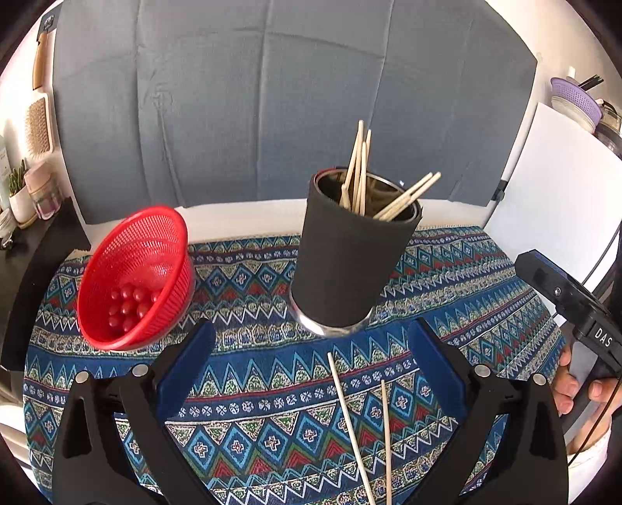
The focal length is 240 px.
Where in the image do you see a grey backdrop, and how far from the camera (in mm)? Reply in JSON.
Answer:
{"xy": [272, 97], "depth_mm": 313}

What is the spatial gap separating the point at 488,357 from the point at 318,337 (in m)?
0.272

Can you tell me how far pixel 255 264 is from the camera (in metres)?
0.334

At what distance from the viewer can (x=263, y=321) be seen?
27.1cm

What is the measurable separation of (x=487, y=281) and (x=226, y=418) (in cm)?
50.6

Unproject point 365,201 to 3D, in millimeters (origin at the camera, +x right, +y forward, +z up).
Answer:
(61, 256, 56)

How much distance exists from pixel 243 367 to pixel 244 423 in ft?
0.202

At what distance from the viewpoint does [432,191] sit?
1.850 feet

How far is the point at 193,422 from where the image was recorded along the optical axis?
0.559ft

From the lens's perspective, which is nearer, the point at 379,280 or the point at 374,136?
the point at 379,280

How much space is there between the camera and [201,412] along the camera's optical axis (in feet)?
0.592

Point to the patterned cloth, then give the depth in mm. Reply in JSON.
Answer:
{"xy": [249, 389], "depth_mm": 209}

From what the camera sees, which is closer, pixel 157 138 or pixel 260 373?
pixel 260 373

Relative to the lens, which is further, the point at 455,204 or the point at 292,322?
the point at 455,204

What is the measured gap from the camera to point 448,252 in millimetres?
442

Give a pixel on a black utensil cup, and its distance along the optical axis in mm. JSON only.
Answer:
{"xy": [350, 268], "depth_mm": 205}

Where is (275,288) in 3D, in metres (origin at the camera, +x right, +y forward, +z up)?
(-0.046, 0.315, -0.048)

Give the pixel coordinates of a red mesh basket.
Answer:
(136, 280)

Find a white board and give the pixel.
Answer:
(560,187)

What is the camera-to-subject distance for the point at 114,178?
306 millimetres

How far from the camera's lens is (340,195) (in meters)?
0.254

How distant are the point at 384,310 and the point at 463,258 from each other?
0.884 ft
